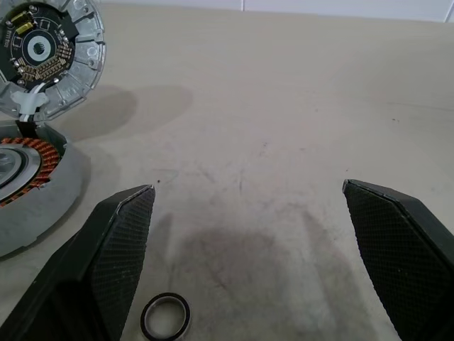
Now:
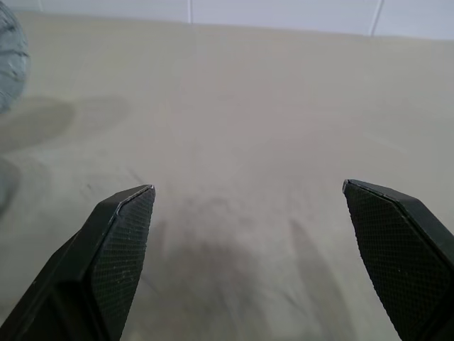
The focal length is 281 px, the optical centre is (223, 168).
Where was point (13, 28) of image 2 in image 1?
[92, 14]
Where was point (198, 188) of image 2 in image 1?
[272, 190]
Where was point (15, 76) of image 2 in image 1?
[91, 65]
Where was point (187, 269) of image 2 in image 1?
[270, 281]
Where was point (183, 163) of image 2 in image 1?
[253, 161]
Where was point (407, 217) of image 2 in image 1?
on the gripper
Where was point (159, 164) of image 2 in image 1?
[228, 161]
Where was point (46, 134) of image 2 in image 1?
[112, 124]
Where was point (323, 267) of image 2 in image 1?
hidden
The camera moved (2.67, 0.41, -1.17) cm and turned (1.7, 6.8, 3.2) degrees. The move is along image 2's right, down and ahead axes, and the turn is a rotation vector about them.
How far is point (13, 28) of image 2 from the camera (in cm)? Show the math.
Match in image 1: (92, 14)
Lens distortion: small
With the camera's turn undone = (92, 14) rotated by (-1.7, -6.8, -3.2) degrees = (42, 24)
Shift in x = 42 - 13 = 29 px
Pixels from centre = 42 - 223 = -181 px
Depth = (focal length * move right - pixels from centre * move ahead) / shift = (281 * 2.67 - (-181) * (-1.17)) / 29 = (750.27 - 211.77) / 29 = 538.5 / 29 = 18.6 cm
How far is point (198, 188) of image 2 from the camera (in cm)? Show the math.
Match in image 1: (272, 190)
Lens distortion: small
With the camera's turn undone = (272, 190) rotated by (-1.7, -6.8, -3.2) degrees = (240, 196)
Shift in x = 240 - 198 = 42 px
Pixels from centre = 240 - 223 = 17 px
Depth = (focal length * move right - pixels from centre * move ahead) / shift = (281 * 2.67 - 17 * (-1.17)) / 42 = (750.27 - (-19.89)) / 42 = 770.16 / 42 = 18.3 cm
